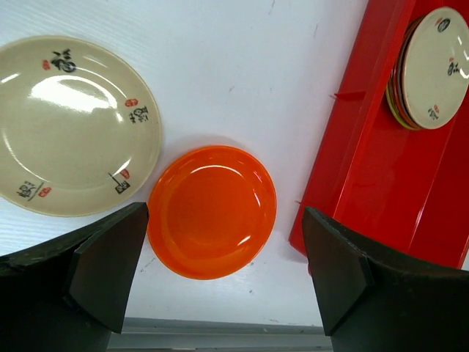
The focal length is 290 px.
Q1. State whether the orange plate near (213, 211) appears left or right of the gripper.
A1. left

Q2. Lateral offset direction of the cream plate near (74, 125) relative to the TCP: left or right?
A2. left

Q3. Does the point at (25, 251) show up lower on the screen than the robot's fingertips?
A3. yes

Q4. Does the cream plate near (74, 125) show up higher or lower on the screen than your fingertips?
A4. higher

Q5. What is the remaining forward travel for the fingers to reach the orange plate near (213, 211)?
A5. around 9.5 centimeters

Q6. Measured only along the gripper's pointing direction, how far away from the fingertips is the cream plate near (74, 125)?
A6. around 11.5 centimeters

